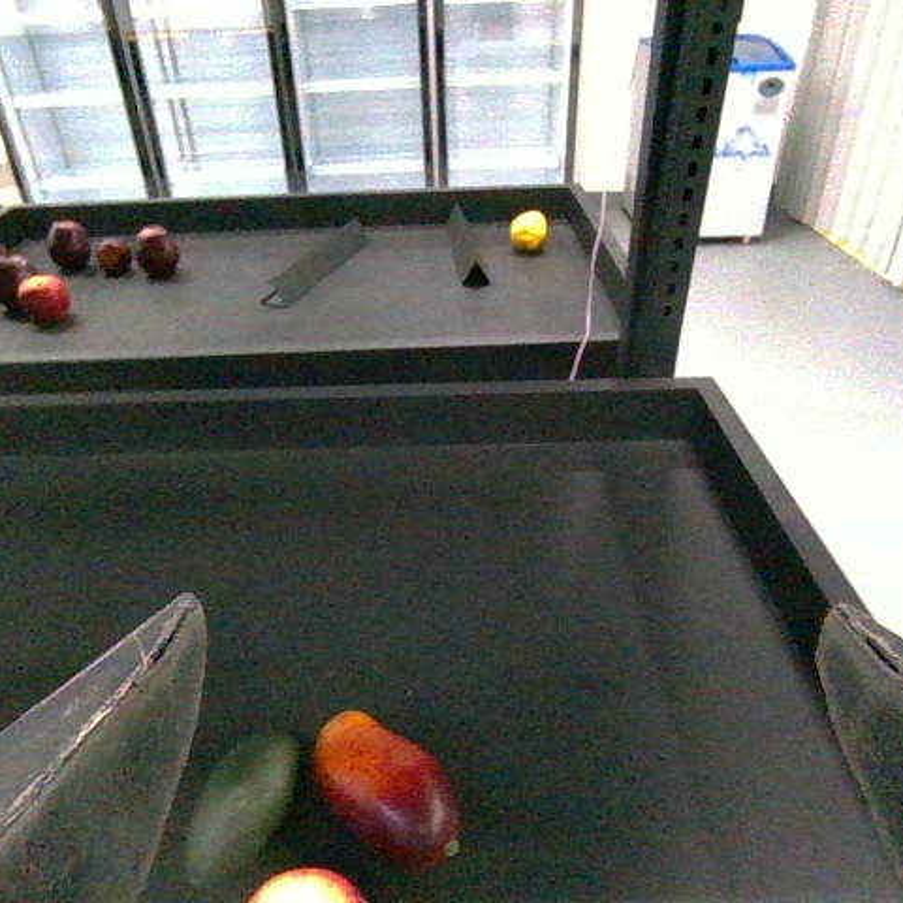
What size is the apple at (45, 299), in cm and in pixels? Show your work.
Physical size ≈ 7.9 cm
Edge pixels: (45, 275), (45, 324)
Apparent size = 324 - 275 = 49 px
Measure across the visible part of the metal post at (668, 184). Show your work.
Physical size ≈ 6.9 cm
Edge pixels: (638, 179), (707, 192)
Apparent size = √((707 - 638)² + (192 - 179)²) = 70 px
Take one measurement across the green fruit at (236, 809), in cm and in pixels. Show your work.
Physical size ≈ 5.2 cm
Edge pixels: (202, 792), (276, 829)
Apparent size = √((276 - 202)² + (829 - 792)²) = 83 px
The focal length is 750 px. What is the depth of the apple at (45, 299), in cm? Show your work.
Depth = focal length × physical size / apparent size = 750 × 7.9 / 49 = 120.9 cm
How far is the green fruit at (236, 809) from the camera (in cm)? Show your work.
Depth = focal length × physical size / apparent size = 750 × 5.2 / 83 = 47.0 cm
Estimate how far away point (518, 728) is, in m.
0.550
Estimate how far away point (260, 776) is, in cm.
47.2
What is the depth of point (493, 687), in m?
0.583
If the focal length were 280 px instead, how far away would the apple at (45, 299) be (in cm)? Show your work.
Depth = focal length × physical size / apparent size = 280 × 7.9 / 49 = 45.1 cm
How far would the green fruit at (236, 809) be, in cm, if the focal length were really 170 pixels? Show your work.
Depth = focal length × physical size / apparent size = 170 × 5.2 / 83 = 10.7 cm
